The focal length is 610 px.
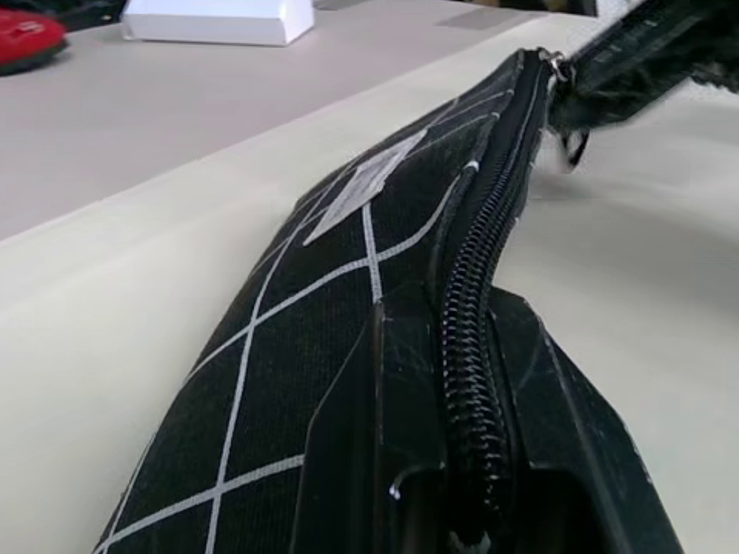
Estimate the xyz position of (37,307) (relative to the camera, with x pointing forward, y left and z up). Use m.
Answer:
(0.235, 0.128, -0.011)

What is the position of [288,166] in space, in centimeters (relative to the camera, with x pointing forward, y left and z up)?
(33.4, 4.5, 6.1)

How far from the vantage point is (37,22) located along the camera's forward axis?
51.3 centimetres

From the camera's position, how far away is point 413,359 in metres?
0.069

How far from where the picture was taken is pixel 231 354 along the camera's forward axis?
147mm

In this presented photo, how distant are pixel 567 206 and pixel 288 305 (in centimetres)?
17.4

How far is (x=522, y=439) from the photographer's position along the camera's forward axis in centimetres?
6.1

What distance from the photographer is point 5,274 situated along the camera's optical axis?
0.256 m

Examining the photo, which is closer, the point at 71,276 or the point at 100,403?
the point at 100,403

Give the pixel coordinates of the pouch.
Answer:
(364, 303)

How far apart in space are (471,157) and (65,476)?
0.449 ft

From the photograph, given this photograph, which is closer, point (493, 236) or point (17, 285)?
point (493, 236)

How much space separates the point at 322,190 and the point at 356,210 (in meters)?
0.080

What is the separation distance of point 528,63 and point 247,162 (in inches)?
8.18

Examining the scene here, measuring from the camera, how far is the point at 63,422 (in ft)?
0.600

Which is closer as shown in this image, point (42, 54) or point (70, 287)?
point (70, 287)

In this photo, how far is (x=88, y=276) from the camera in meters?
0.252

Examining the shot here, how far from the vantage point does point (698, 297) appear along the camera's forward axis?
21.7cm
